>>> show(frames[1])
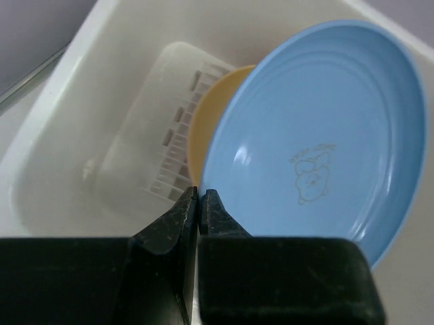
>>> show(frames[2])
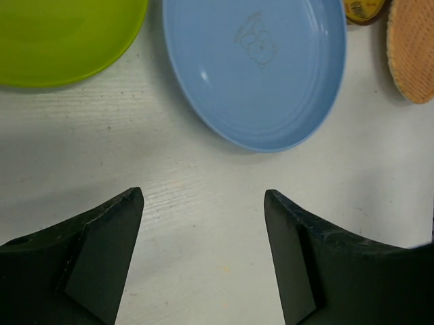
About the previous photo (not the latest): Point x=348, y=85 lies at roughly 6.9 inches from the camera.
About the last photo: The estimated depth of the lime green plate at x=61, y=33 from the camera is 6.5 inches.
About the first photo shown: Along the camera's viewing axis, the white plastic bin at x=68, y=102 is 6.5 inches out.
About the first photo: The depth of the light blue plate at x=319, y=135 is 7.1 inches.
